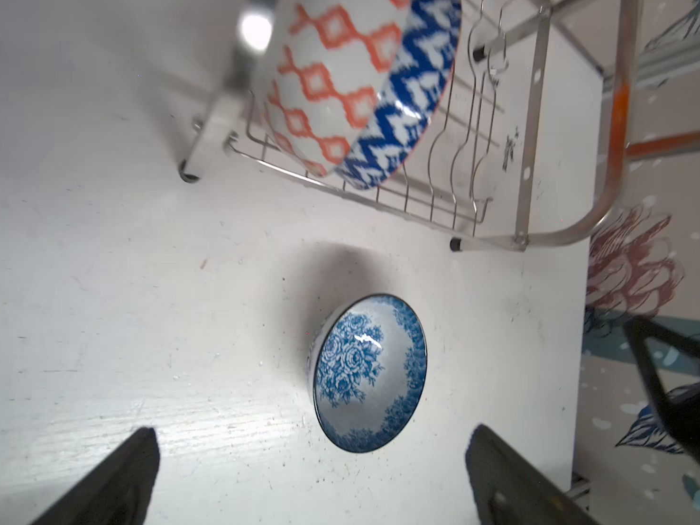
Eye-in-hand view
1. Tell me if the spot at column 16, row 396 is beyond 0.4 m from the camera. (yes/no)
no
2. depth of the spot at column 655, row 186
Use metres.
about 0.645 m
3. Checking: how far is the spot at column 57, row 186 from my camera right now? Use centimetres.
about 17.6 cm
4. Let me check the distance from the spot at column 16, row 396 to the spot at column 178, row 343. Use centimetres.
about 9.1 cm
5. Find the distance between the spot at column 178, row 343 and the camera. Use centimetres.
about 22.1 cm
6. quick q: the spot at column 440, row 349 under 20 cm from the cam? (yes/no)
no
